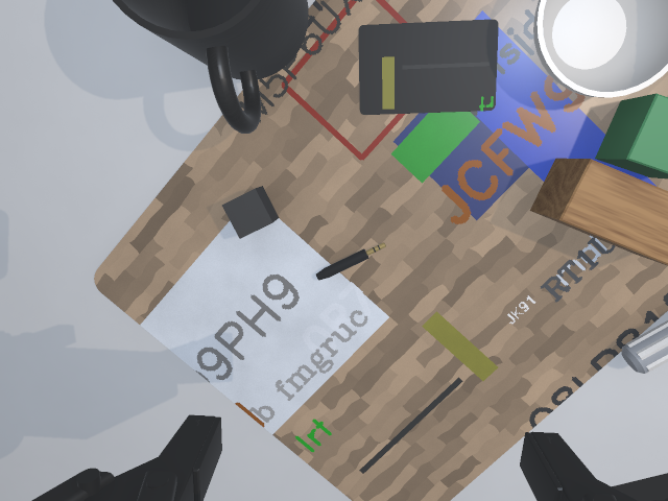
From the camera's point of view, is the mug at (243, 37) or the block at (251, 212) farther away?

The block, I'd say.

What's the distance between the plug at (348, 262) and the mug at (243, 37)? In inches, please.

Close to 6.1in.

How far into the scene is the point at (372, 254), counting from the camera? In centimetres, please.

That's 32.1cm.

